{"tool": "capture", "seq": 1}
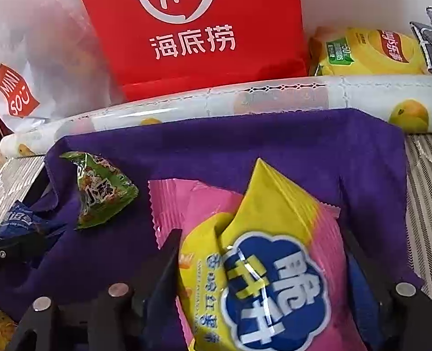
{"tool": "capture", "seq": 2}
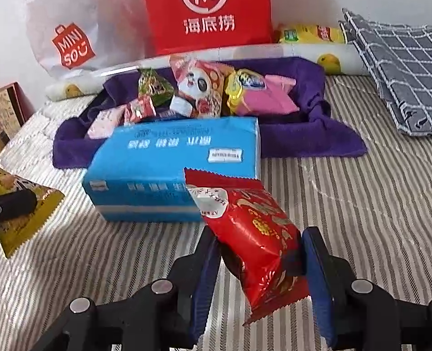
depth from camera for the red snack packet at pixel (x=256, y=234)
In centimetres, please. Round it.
Maybe 10 centimeters.
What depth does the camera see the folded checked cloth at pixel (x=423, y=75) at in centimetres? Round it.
32 centimeters from the camera.
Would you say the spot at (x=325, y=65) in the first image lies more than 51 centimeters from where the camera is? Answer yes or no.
No.
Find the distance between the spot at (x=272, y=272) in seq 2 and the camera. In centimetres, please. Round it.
About 9 centimeters.
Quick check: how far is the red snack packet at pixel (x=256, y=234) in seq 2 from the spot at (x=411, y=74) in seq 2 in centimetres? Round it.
They're about 40 centimeters apart.
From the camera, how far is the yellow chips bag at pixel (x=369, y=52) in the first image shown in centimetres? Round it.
25 centimeters or so.
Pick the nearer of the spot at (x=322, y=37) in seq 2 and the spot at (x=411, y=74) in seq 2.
Pretty sure it's the spot at (x=411, y=74) in seq 2.
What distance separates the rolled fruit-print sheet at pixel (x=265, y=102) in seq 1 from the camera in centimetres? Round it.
About 23 centimeters from the camera.
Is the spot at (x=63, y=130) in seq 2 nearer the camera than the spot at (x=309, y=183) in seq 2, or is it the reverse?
It's the spot at (x=309, y=183) in seq 2.
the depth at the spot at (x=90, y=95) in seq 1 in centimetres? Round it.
It's about 34 centimeters away.
